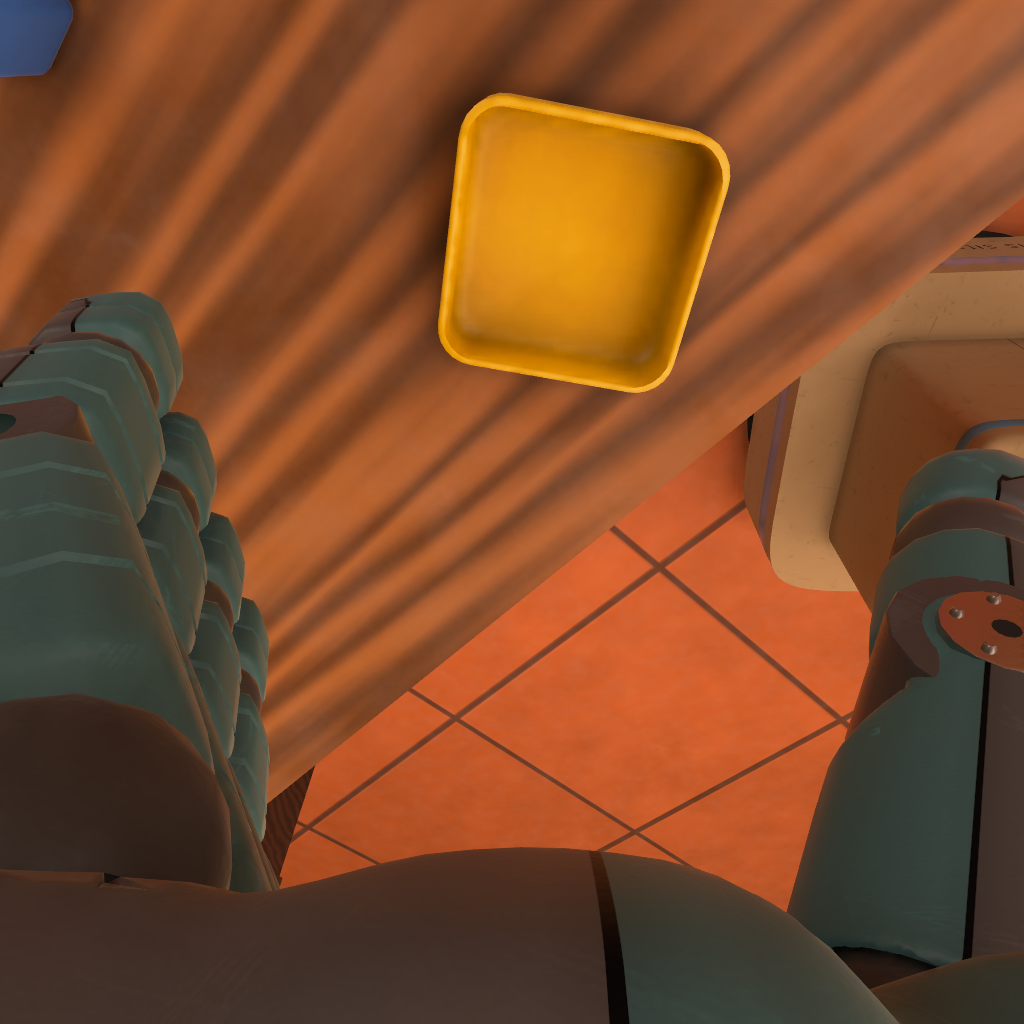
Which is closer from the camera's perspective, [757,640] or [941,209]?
[941,209]

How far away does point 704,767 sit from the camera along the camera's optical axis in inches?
67.18

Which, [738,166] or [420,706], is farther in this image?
[420,706]

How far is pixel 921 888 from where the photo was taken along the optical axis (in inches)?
2.96

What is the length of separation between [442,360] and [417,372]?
1.3 cm

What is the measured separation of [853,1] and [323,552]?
1.089 feet

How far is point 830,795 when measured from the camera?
0.316 ft

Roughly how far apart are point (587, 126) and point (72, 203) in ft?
0.702

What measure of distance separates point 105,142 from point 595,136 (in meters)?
0.194

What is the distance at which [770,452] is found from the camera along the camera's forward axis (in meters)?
1.086

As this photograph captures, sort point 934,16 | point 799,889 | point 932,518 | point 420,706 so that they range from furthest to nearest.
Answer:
point 420,706 > point 934,16 > point 932,518 > point 799,889

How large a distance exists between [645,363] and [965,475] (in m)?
0.176

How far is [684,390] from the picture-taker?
0.329m

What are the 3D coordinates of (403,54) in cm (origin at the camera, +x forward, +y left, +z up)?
(26.1, 4.0, 16.9)

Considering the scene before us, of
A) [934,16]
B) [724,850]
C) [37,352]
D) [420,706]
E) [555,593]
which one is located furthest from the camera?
[724,850]

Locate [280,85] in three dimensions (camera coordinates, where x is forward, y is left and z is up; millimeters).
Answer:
(268, 88, 162)

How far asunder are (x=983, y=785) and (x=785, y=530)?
41.98 inches

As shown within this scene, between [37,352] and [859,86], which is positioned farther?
[859,86]

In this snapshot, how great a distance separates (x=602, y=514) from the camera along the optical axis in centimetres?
36.8

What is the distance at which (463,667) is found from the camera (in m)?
1.555

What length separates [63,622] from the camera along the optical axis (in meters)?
0.056

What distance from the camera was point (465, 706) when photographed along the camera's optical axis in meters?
1.624

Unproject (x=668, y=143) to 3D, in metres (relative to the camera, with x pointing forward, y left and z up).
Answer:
(0.270, -0.060, 0.141)
